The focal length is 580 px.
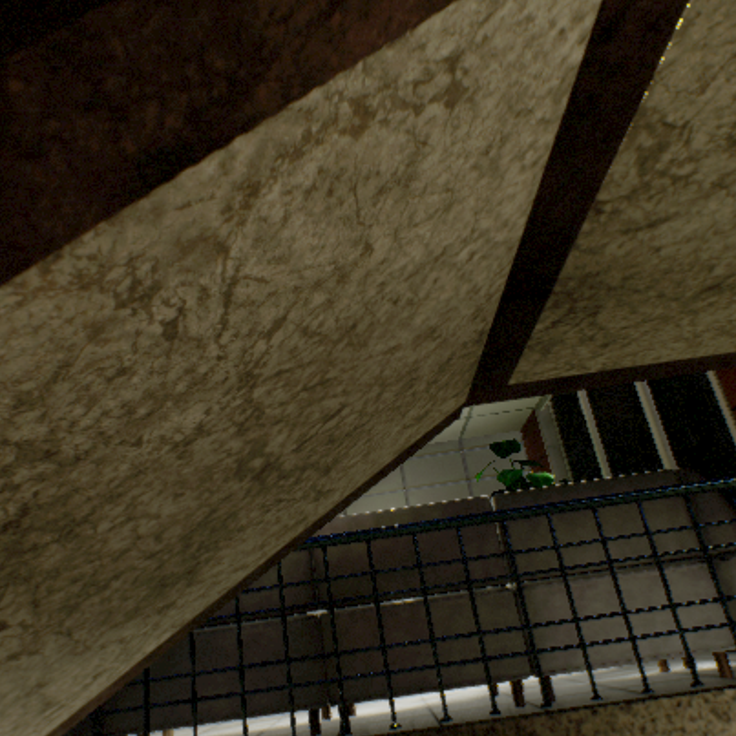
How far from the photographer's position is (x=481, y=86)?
1.18 metres

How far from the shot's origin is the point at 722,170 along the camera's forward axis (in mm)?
1859

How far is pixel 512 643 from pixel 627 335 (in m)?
1.67

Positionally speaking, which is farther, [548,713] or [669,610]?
[669,610]

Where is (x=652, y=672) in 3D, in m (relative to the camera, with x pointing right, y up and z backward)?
(1.78, -1.92, -3.60)

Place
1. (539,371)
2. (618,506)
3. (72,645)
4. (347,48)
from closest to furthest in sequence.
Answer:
(347,48) → (72,645) → (539,371) → (618,506)

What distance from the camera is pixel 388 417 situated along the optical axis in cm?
236

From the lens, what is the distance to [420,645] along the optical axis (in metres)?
2.99

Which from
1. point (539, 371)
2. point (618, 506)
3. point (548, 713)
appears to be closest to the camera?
point (548, 713)

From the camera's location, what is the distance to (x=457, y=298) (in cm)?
191

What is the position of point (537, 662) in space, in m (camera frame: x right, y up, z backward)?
(0.85, -1.49, -2.87)

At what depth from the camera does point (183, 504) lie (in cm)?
164

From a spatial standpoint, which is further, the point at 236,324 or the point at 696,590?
the point at 696,590

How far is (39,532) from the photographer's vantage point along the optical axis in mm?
1227

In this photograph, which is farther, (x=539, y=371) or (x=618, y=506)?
(x=618, y=506)

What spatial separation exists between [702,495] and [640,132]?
241cm

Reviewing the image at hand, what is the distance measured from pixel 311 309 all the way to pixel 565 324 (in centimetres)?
159

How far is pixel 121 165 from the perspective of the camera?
0.76 meters

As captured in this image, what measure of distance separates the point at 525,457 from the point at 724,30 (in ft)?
27.6

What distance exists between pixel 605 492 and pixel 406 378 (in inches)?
72.0

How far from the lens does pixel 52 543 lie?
4.25 feet

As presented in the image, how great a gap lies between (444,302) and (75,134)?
131cm

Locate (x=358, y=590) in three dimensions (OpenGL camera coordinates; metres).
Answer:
(-0.06, -1.24, -3.13)
